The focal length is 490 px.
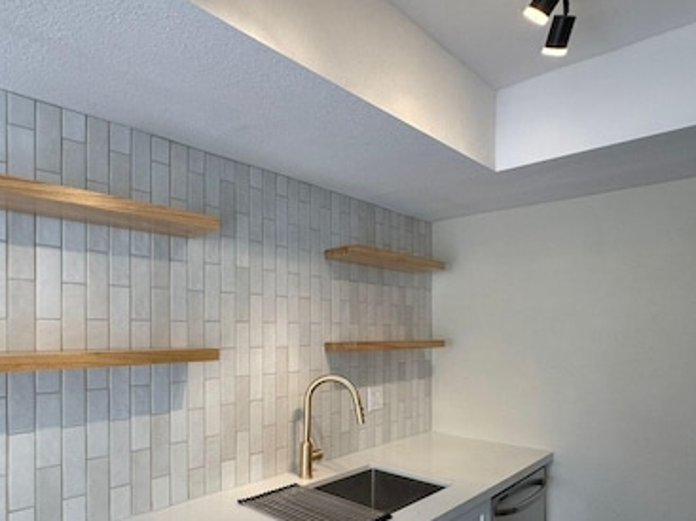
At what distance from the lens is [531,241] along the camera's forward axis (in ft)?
8.28

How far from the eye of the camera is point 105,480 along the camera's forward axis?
1.27 m

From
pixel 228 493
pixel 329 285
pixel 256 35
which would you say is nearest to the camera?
pixel 256 35

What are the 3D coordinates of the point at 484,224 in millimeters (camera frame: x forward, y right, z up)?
(2681, 676, 158)

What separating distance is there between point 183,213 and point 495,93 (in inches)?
51.7

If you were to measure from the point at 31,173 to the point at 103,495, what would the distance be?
0.91 m

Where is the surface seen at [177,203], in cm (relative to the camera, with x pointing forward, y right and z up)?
(158, -56, 18)

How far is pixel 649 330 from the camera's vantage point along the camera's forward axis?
2186mm

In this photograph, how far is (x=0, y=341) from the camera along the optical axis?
1125mm

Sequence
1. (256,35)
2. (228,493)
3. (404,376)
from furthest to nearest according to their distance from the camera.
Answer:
(404,376), (228,493), (256,35)

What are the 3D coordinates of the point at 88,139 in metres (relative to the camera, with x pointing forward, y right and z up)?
(1.38, -0.74, 0.34)

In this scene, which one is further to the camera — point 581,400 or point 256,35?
point 581,400

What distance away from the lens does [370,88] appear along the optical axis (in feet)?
4.70

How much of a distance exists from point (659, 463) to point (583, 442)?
0.28 m

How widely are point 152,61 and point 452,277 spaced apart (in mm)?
1957

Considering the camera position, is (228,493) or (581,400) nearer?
(228,493)

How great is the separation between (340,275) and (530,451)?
3.97 ft

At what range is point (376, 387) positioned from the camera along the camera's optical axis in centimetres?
234

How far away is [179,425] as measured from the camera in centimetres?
149

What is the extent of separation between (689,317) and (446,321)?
3.36 feet

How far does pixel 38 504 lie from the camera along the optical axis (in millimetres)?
1129

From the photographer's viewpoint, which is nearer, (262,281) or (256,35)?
(256,35)

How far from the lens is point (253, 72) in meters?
1.24
